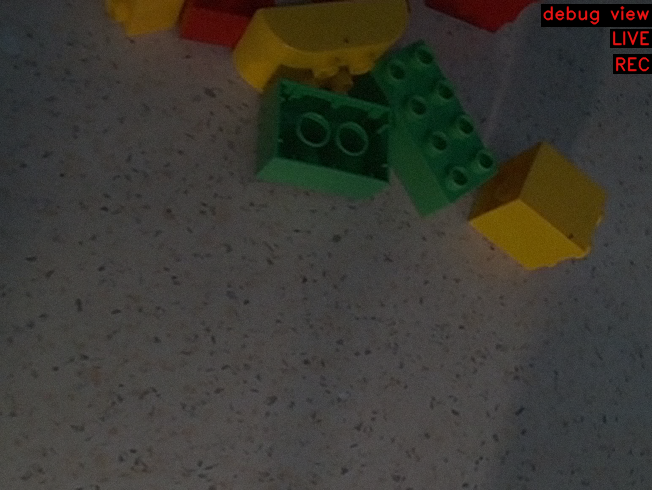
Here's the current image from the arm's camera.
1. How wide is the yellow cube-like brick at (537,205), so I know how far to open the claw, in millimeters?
48
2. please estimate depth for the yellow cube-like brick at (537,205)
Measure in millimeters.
260
